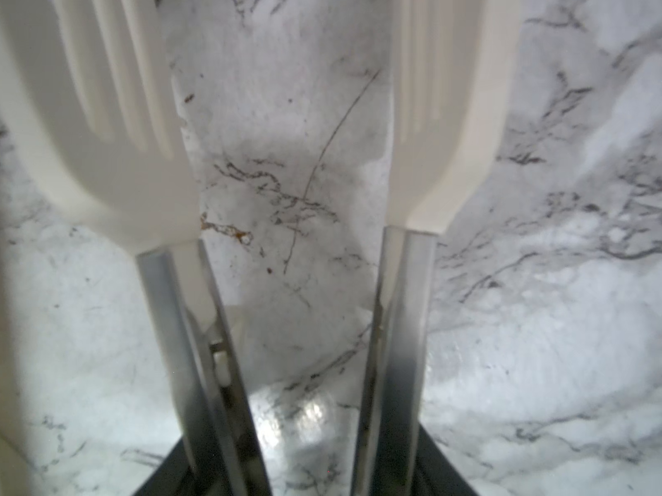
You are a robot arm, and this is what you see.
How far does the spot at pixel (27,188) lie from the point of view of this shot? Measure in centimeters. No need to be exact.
8 cm
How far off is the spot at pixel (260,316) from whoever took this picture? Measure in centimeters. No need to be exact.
10 cm
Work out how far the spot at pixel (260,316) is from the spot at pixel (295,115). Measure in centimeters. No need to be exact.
6 cm
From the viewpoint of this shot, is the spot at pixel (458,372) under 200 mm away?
yep
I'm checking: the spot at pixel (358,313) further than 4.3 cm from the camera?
yep
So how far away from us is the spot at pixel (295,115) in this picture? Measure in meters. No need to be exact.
0.09 m
